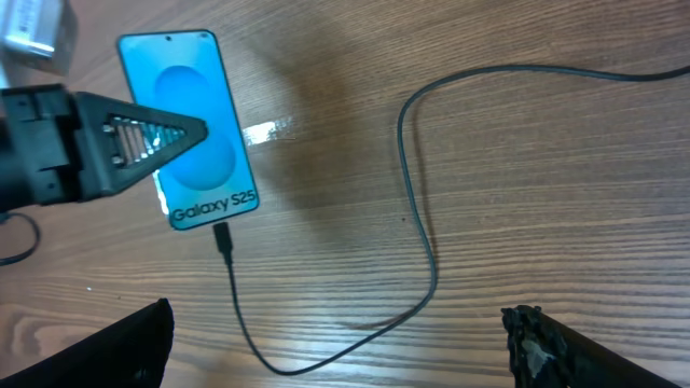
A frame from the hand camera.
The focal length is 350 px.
finger-to-phone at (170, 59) gap - 9.2 inches
